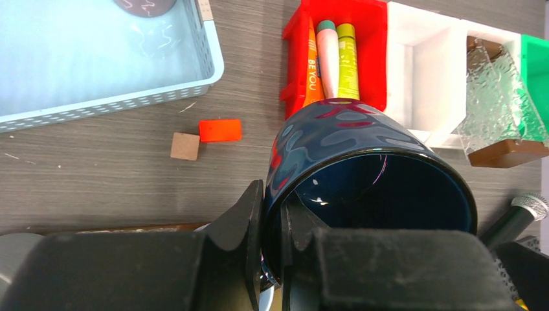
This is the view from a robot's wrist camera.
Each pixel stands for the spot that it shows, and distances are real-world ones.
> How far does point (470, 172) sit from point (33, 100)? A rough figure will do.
65 cm.
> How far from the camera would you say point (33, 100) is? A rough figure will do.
31 cm.
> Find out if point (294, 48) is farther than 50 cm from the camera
No.
